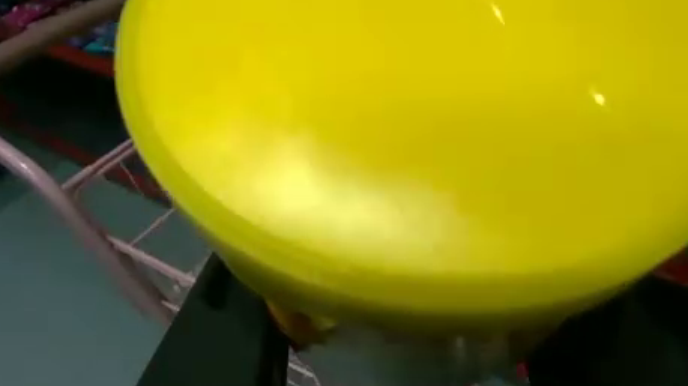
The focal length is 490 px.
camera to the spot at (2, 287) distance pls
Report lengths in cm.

146.5 cm.

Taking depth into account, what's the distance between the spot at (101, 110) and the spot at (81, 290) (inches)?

Best guess: 26.9 in.

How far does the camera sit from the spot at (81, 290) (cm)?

Around 143.5 cm.

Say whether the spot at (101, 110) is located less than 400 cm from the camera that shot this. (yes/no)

yes

